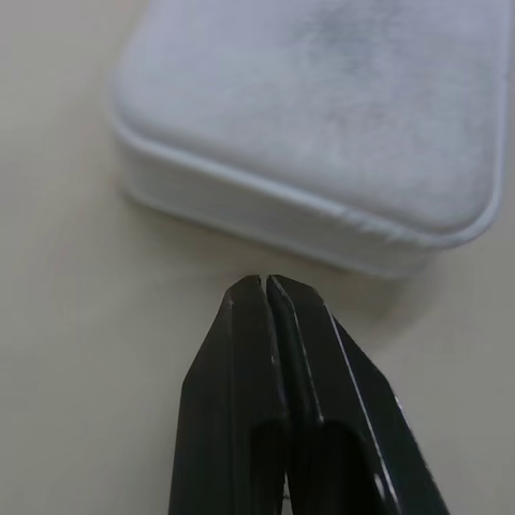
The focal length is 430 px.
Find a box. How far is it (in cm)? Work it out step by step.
Location: (325, 118)
Endpoints: (116, 137), (504, 137)
Size in the image = 504 - 116 = 388 px
Actual size ~ 8.2 cm
Depth = focal length * actual size / size in the image = 430 * 8.2 / 388 = 9.1 cm
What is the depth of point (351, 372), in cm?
6.2
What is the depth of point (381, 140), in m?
0.08
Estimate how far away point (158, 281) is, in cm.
10.1
